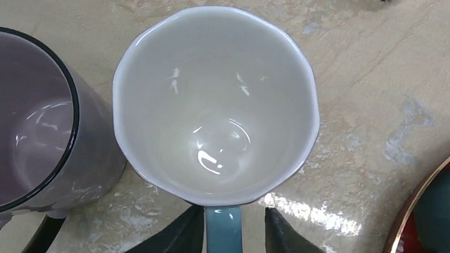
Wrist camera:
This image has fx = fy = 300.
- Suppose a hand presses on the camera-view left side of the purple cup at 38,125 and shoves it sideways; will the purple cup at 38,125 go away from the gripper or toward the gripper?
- Toward the gripper
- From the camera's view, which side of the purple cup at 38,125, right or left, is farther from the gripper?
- Left
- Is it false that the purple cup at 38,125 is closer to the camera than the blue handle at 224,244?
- Yes
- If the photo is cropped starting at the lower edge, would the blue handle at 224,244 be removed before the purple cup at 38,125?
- Yes
